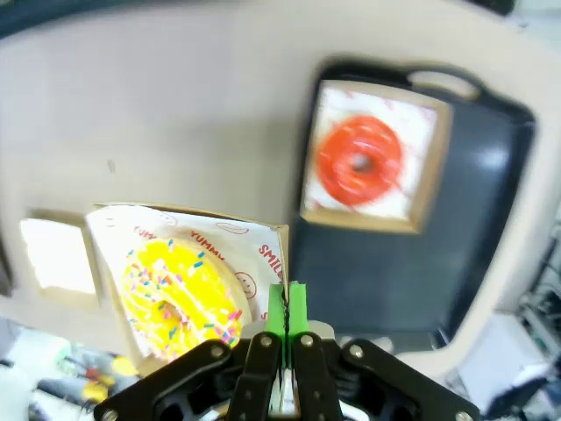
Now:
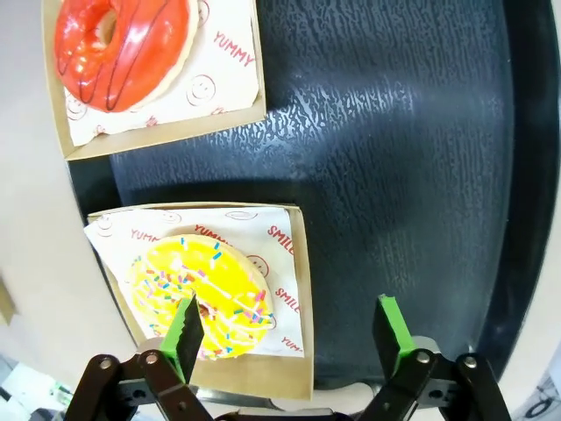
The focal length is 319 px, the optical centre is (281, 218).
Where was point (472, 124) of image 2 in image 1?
[469, 232]
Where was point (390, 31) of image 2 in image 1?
[455, 193]
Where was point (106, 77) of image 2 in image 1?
[357, 194]
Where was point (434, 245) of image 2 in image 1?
[440, 276]
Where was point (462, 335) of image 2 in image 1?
[440, 317]
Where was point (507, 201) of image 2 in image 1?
[472, 261]
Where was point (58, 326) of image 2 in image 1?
hidden
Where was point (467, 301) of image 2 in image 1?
[446, 301]
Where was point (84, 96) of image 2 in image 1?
[337, 195]
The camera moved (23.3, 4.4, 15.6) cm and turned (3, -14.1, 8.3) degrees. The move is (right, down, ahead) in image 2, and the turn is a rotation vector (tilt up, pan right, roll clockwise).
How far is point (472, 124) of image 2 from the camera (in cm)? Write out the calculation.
Same point in image 1: (469, 232)
Lens distortion: too large to triangulate
Depth by eye ~ 14.5 cm
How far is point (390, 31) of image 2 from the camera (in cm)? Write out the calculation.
Same point in image 1: (455, 193)
Lens distortion: too large to triangulate
Depth by eye ~ 13.5 cm
